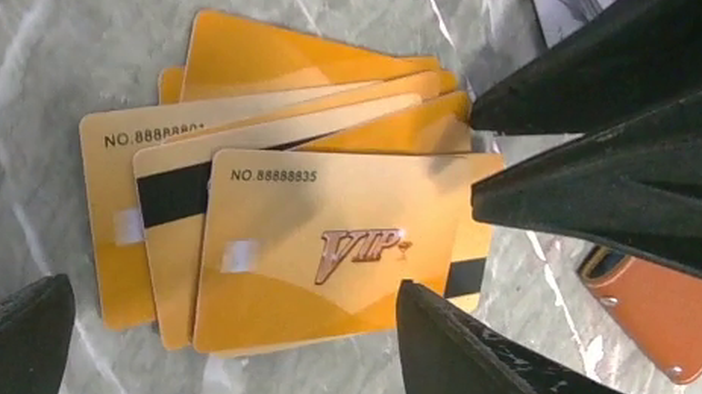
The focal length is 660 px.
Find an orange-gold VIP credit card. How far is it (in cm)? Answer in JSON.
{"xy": [329, 222], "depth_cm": 17.7}
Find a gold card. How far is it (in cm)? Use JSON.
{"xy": [173, 167], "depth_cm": 15.6}
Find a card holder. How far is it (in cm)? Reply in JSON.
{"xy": [673, 311], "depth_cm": 27.1}
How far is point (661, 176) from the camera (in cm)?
14.7
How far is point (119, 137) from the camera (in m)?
0.151
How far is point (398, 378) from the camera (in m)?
0.222
